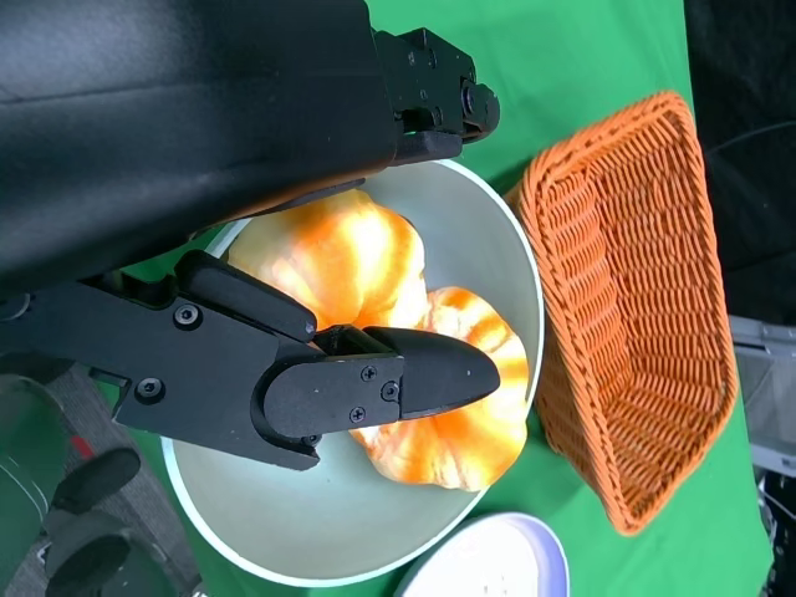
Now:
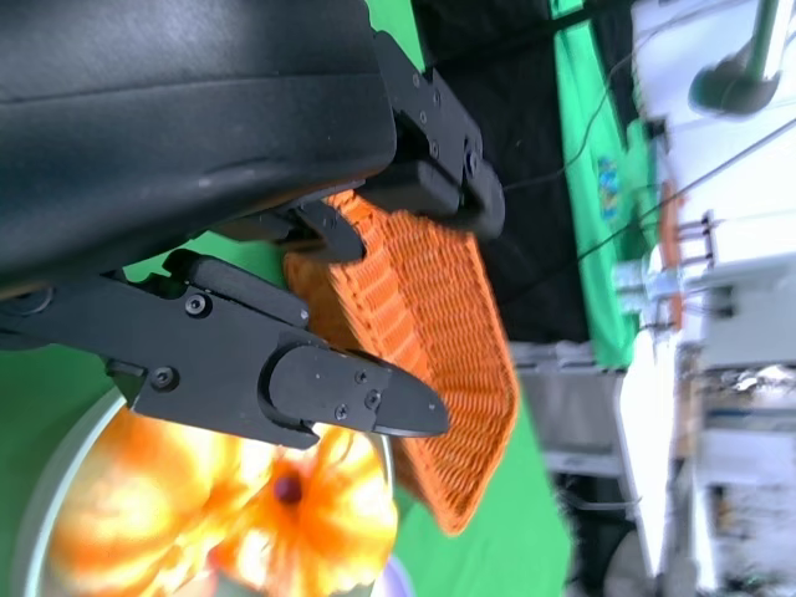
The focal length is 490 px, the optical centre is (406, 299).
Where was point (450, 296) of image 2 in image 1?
[669, 269]
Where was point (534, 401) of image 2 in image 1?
[752, 386]
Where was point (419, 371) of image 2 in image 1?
[615, 345]
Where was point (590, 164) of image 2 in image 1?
out of view
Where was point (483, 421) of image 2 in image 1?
[685, 414]
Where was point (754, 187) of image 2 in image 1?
out of view
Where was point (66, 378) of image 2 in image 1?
hidden
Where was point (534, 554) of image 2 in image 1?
[720, 562]
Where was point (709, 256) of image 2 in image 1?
out of view
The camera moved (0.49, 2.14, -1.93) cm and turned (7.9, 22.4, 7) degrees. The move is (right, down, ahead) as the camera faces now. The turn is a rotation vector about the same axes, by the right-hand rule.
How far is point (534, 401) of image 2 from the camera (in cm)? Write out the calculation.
Same point in image 1: (752, 386)
Lens distortion: small
Corrected for the turn = (752, 386) rotated by (-7.9, -22.4, -7) degrees = (533, 411)
Shift in y = 411 - 401 = 10 px
Pixels from centre = 411 - 299 = 112 px
Depth = (focal length · move down - pixels from centre · move ahead) / shift = (490 · 2.14 - 112 · (-1.93)) / 10 = (1048.6 - (-216.16)) / 10 = 1264.76 / 10 = 126.5 cm
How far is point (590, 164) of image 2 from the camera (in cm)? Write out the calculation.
Same point in image 1: out of view, so can't triangulate
Estimated depth ≈ 89.6 cm
